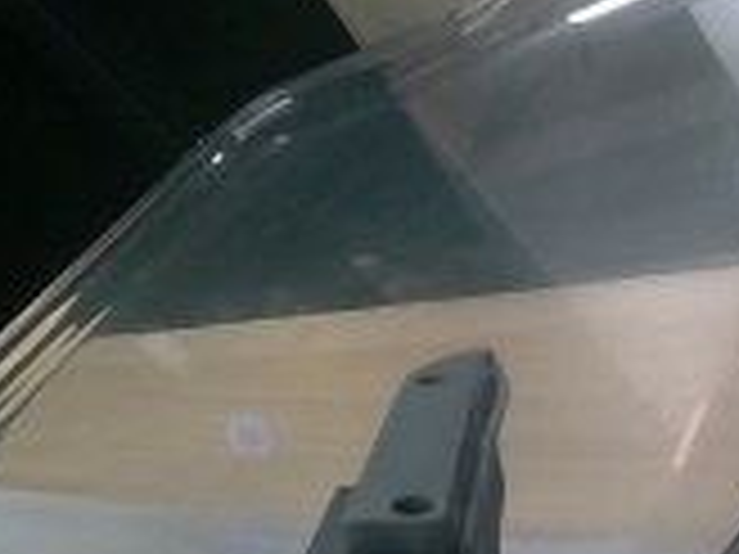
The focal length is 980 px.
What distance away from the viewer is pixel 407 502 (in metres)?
0.08

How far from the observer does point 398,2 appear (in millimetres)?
1619

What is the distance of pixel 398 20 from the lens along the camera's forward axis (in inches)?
64.86

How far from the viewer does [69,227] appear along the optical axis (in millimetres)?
1489

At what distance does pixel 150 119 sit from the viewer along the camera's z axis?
143.7cm

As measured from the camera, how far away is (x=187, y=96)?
1.45 meters

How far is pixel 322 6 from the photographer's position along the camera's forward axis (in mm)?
1213

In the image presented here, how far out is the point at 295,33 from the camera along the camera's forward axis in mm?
1263
